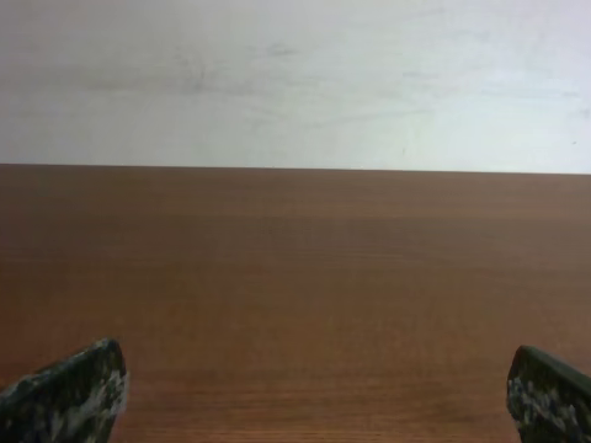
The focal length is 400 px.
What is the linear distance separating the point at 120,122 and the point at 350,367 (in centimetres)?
50.0

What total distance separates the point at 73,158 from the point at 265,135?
0.301 m

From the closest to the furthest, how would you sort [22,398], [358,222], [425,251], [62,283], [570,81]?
1. [22,398]
2. [62,283]
3. [425,251]
4. [358,222]
5. [570,81]

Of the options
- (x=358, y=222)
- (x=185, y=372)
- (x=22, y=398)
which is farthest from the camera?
(x=358, y=222)

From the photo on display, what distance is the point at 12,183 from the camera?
58.3cm

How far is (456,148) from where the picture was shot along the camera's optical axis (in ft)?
1.958

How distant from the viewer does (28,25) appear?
0.548 meters

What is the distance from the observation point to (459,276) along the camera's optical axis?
391 mm

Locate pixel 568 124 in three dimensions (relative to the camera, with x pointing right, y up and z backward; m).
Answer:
(0.410, 0.146, -0.568)

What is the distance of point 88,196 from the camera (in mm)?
548

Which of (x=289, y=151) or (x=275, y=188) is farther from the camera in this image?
(x=289, y=151)

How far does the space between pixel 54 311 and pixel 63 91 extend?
14.59 inches

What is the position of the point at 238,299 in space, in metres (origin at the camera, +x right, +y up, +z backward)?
(-0.051, -0.071, -0.367)

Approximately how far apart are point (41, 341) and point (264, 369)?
181mm

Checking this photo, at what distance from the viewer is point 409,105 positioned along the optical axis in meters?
0.569

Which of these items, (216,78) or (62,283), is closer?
(62,283)

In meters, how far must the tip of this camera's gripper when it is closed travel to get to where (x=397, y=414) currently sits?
0.205

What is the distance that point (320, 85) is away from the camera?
1.846ft

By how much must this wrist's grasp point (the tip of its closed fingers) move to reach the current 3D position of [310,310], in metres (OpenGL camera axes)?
(0.008, -0.045, -0.258)

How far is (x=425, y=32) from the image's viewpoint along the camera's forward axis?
52.0 cm

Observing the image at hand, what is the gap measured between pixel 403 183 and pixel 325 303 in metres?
0.281

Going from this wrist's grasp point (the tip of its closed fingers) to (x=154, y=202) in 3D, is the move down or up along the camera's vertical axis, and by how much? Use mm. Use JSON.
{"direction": "up", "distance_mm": 59}

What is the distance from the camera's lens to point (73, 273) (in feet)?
1.324

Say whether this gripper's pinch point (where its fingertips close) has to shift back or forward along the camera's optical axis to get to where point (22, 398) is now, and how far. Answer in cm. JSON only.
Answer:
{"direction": "back", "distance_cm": 2.8}

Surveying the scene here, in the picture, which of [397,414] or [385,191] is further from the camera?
[385,191]

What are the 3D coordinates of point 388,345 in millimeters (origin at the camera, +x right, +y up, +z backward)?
(75, -99, -316)

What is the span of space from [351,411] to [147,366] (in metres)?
0.154
